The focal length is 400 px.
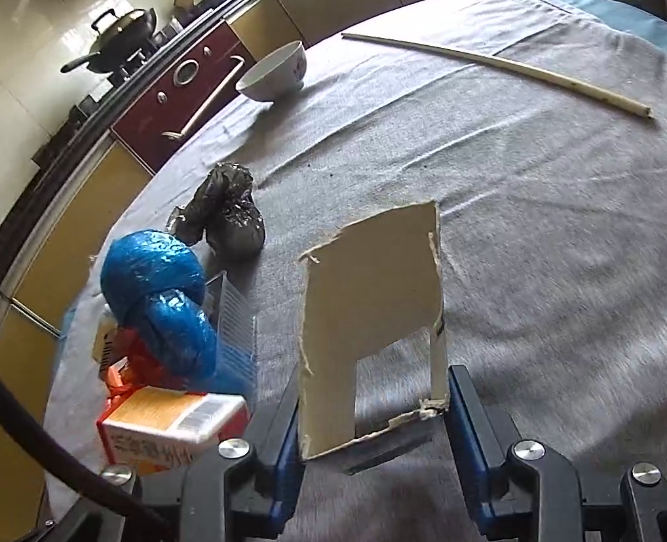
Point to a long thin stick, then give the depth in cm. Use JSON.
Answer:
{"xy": [557, 78], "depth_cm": 25.4}

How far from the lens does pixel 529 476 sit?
6.5 centimetres

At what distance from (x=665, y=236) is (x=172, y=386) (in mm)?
301

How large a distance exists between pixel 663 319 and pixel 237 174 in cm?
30.9

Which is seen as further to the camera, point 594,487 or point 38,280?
point 38,280

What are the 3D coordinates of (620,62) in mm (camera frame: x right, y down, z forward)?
(221, -166, 226)

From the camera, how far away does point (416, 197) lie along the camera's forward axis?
26.8cm

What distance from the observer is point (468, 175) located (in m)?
0.253

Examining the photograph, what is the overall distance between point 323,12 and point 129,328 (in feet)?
4.895

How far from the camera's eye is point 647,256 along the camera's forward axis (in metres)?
0.152

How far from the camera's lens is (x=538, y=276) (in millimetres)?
184

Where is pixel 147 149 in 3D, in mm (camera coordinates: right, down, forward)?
(-439, -278, 838)

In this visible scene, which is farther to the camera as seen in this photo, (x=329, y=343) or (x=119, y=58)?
(x=119, y=58)

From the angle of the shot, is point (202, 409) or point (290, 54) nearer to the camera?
point (202, 409)

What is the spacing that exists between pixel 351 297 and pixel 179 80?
41.40 inches

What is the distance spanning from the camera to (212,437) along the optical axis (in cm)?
16.7

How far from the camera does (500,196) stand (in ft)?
0.747

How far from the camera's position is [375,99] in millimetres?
393

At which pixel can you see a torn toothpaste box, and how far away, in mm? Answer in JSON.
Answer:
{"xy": [370, 329], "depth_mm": 101}
